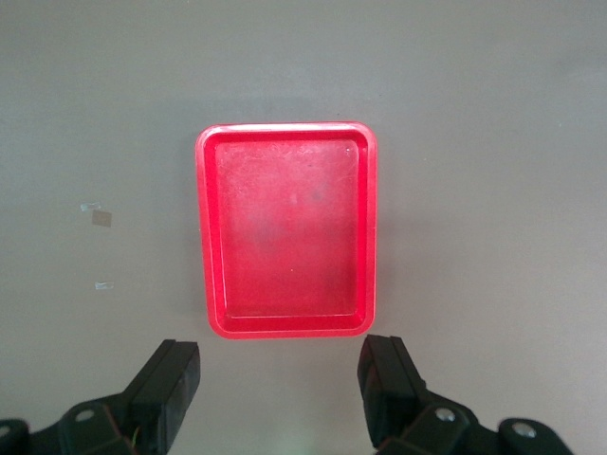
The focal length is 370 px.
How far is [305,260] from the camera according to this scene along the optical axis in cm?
58.9

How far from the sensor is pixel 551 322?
61.5cm

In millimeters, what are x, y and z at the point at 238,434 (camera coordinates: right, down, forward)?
(-121, 369, 654)

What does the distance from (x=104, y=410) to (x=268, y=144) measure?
0.45 metres

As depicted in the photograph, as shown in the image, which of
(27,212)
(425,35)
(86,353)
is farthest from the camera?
(86,353)

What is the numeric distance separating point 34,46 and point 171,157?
0.24m

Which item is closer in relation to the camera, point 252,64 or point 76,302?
point 252,64

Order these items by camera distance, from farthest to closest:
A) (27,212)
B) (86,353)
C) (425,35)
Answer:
(86,353) → (27,212) → (425,35)

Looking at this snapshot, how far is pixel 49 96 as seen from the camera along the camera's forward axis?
54.1 cm

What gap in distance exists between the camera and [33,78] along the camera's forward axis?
21.08 inches

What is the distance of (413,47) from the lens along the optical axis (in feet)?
1.74

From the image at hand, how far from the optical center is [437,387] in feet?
2.10

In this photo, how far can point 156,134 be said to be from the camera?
1.812 ft

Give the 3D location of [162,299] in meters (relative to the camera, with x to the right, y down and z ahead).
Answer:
(-0.236, 0.116, 0.603)

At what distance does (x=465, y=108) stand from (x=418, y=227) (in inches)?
7.57

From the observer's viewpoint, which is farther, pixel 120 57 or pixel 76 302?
pixel 76 302

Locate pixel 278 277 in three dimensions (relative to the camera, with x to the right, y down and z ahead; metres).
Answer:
(-0.044, 0.078, 0.594)

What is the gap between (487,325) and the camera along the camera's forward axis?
616 mm

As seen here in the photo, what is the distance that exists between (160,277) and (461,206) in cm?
49.5

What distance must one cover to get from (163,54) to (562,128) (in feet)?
1.99

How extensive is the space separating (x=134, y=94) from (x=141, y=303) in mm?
331

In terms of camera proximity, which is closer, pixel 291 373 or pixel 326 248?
pixel 326 248

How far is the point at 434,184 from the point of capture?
22.41 inches
